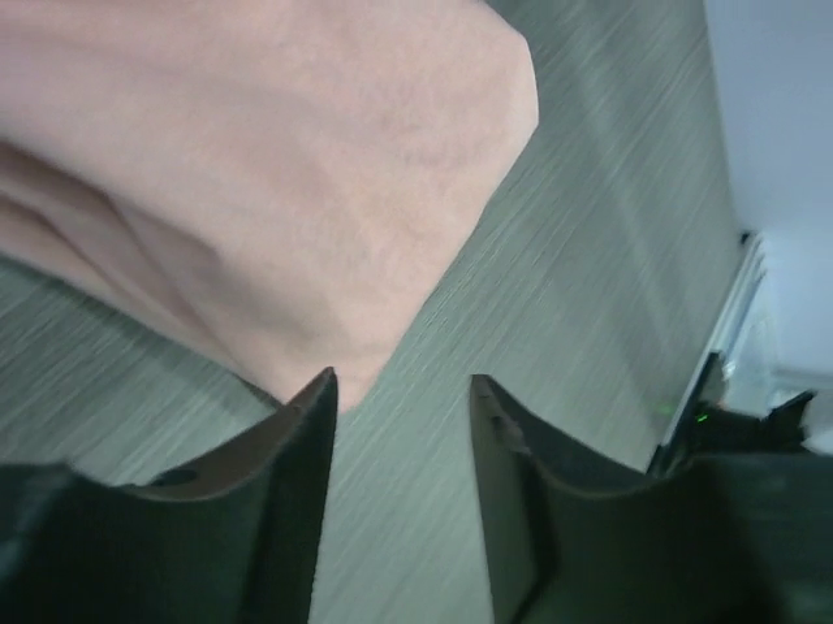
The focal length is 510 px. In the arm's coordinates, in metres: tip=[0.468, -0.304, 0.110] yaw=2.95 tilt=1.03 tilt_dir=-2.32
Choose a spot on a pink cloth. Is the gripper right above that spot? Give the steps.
Pink cloth: at (262, 176)
Going straight down, the gripper lands at: (319, 359)
Gap right in the picture: about -0.025 m
Gap up in the picture: about 0.060 m
Picture right, in the arm's axes = (cos(yaw), sin(yaw)) = (cos(2.95), sin(2.95)) = (-0.982, 0.190)
Picture up, in the arm's axes = (-sin(yaw), cos(yaw)) = (-0.190, -0.982)
Move = gap right * picture right + gap up * picture up = -0.025 * (-0.982, 0.190) + 0.060 * (-0.190, -0.982) = (0.013, -0.064) m
Target = tip + move = (0.468, -0.304) + (0.013, -0.064) = (0.481, -0.368) m
Length of the move = sqrt(0.013^2 + (-0.064)^2) = 0.065 m
Lined up (within 0.02 m)? 0.065 >= 0.02, so no
